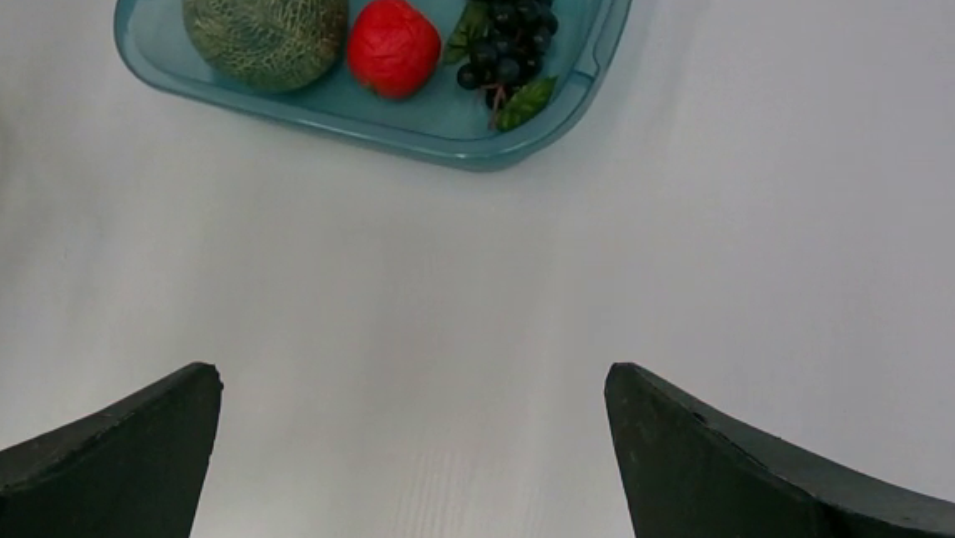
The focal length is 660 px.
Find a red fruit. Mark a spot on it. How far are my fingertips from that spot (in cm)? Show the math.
Where the fingertips would meet: pixel (410, 373), depth ≈ 14.9 cm
Red fruit: pixel (396, 45), depth ≈ 45.8 cm
Ahead = object depth - fingertip depth = 45.8 - 14.9 = 30.9 cm
Right of the fingertips ≈ -1.8 cm
Down from the fingertips ≈ -18.7 cm
Distance = √(ahead² + right² + down²) = √(30.9² + (-1.8)² + (-18.7)²) = 36.2 cm
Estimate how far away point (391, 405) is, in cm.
45.2
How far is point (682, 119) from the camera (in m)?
0.468
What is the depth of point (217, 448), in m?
0.469
